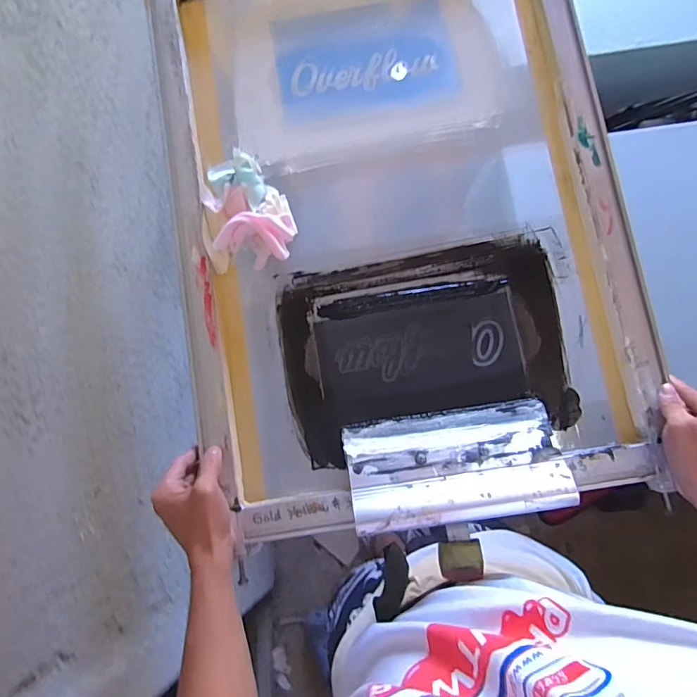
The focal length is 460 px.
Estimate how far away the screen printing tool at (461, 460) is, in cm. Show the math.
Opposite edges: (351, 502), (570, 468)
True span across the line of sight: about 23.9 cm
Apparent span = sqrt((570 - 351)^2 + (502 - 468)^2) = 222 px
Depth = focal length * true span / apparent span = 460 * 23.9 / 222 = 49.5 cm
